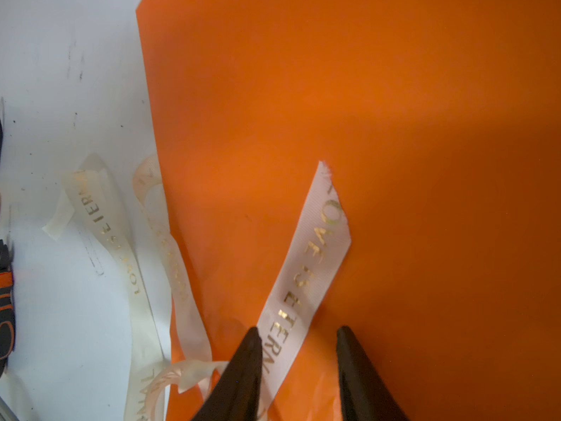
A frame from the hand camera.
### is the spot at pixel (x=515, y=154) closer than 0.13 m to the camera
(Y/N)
Y

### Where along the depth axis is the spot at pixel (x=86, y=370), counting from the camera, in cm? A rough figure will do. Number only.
27

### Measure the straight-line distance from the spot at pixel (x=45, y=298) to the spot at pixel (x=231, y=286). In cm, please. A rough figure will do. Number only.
31

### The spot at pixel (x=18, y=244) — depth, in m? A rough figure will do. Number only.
0.34

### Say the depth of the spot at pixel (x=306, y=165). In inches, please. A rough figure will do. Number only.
4

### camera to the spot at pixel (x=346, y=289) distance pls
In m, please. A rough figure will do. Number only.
0.09

